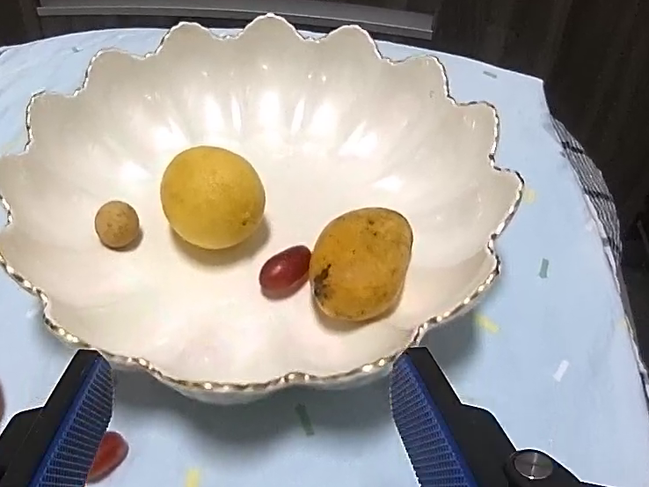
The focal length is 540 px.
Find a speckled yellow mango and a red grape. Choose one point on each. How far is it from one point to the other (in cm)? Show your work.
Speckled yellow mango: pixel (360, 262), depth ≈ 24.8 cm
Red grape: pixel (285, 269), depth ≈ 27.5 cm
Difference across the image ≈ 3.4 cm
Depth difference = 27.5 - 24.8 = 2.7 cm
Distance = √(difference across the image² + depth difference²) = √(3.4² + 2.7²) = 4.3 cm
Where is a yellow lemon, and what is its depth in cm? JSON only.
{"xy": [213, 196], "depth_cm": 27.2}
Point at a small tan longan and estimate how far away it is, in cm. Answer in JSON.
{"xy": [118, 223], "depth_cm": 29.7}
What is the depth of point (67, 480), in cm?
8.5
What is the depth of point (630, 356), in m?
0.235
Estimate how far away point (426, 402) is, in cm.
9.5
